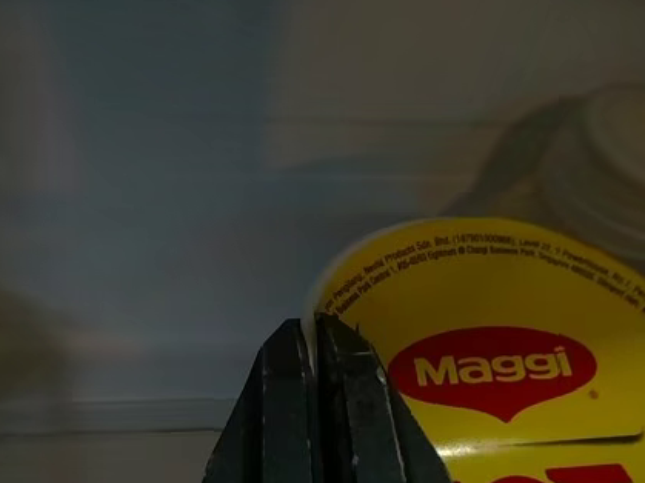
[INFO] estimated depth of point (x=397, y=373): 12 centimeters.
[INFO] point (x=314, y=331) depth estimate: 11 centimeters.
[INFO] farther-by point (x=448, y=442) vs point (x=310, y=393): 3 centimeters.
[INFO] Distance (point (x=448, y=442), point (x=317, y=297)): 4 centimeters.
[INFO] depth at point (x=319, y=383): 9 centimeters.
[INFO] 3D distance between point (x=314, y=331) and point (x=319, y=383): 2 centimeters.
[INFO] distance camera to point (x=522, y=473): 11 centimeters.
[INFO] point (x=317, y=297) z-depth: 12 centimeters.
